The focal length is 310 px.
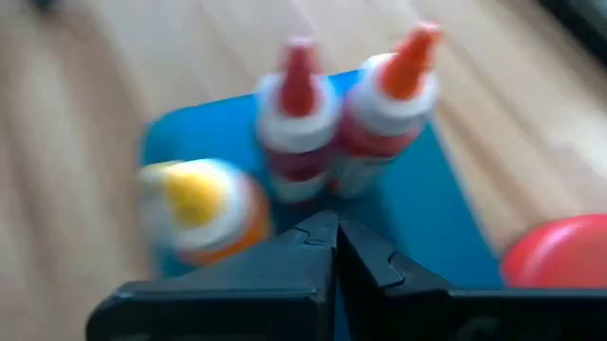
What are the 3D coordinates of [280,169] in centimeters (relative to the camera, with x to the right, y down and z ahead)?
(-1.1, 0.0, 11.7)

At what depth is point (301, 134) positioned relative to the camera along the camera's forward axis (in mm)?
101

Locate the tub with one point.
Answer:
(455, 218)

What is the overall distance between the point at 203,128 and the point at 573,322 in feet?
0.428

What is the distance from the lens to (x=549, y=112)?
222mm

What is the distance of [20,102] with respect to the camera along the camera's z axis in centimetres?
20.0

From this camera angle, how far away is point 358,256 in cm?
7.3

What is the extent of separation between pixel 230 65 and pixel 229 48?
15 mm

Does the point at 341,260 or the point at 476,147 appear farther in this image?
the point at 476,147

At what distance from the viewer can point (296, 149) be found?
0.105 meters

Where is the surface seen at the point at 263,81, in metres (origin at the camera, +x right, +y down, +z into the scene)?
(-0.033, -0.062, 0.216)

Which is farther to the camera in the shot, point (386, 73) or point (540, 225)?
point (540, 225)

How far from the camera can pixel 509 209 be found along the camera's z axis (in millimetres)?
197

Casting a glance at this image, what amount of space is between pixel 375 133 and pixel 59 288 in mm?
189

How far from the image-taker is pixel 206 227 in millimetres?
89

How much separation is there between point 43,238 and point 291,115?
0.576ft

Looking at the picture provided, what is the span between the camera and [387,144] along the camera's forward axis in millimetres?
106

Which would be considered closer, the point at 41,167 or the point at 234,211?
the point at 234,211
